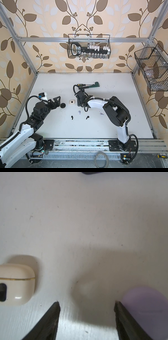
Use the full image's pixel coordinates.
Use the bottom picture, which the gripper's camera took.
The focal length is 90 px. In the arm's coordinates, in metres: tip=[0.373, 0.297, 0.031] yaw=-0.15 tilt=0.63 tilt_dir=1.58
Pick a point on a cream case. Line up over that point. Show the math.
Cream case: at (11, 284)
Where the gripper would land: (87, 300)
Gap right in the image: about -0.082 m
Gap up in the image: about 0.020 m
Image right, in the arm's axes = (cos(yaw), sin(yaw)) = (cos(-0.15), sin(-0.15)) = (0.989, -0.149)
Image up, in the arm's axes = (-sin(yaw), cos(yaw)) = (0.149, 0.989)
Move = gap right * image right + gap up * image up = -0.082 * (0.989, -0.149) + 0.020 * (0.149, 0.989) = (-0.078, 0.032) m
Target = tip + move = (0.373, 0.297) + (-0.078, 0.032) = (0.295, 0.329) m
Distance to move = sqrt((-0.078)^2 + 0.032^2) = 0.084 m
Lined up already (within 0.02 m)? 0.084 >= 0.02, so no
